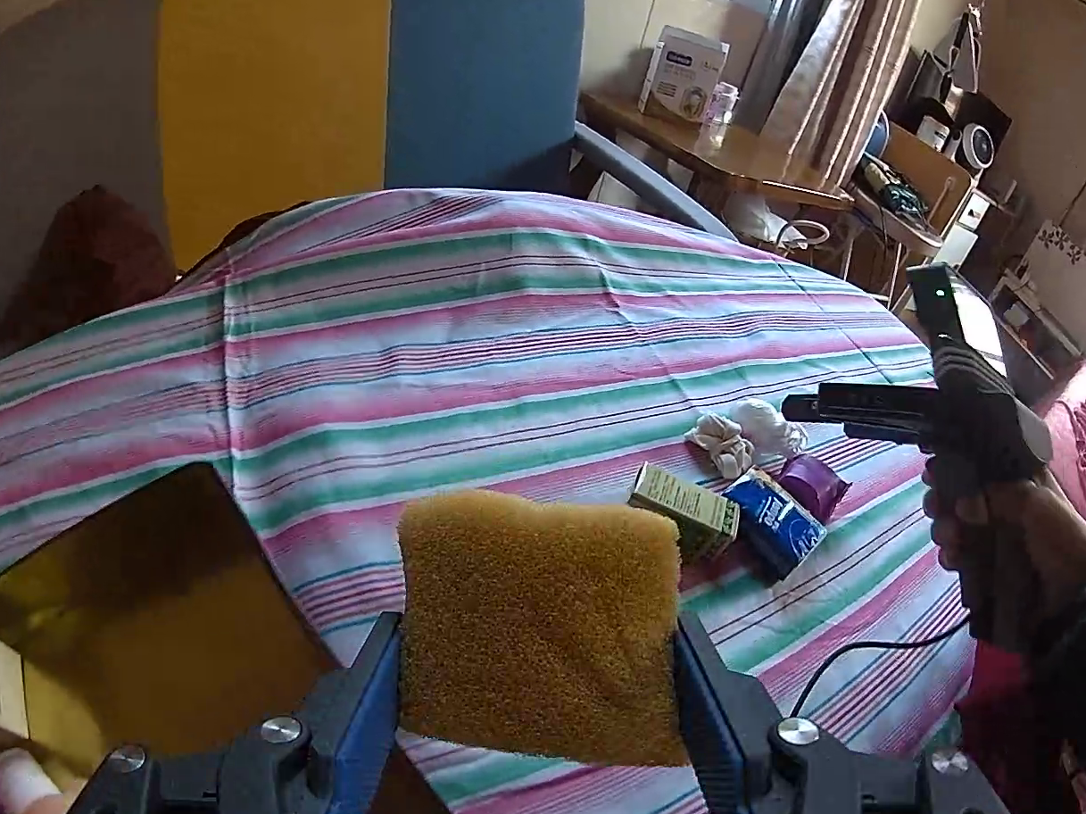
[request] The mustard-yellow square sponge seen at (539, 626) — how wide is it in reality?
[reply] 56 mm
